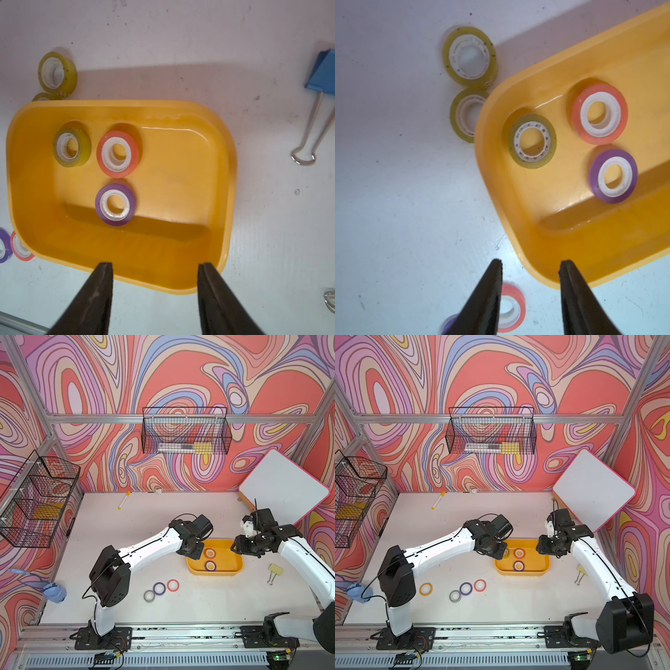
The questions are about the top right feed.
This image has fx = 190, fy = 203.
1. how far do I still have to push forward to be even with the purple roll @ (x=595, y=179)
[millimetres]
Roughly 108 mm.
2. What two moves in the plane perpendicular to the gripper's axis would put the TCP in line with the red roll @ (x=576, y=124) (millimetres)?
46 mm to the right / 39 mm up.
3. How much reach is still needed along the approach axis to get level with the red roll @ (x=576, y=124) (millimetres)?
Roughly 116 mm.
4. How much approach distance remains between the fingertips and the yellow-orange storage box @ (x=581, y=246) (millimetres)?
Roughly 73 mm.
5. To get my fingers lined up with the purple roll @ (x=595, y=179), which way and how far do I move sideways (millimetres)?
69 mm to the right.
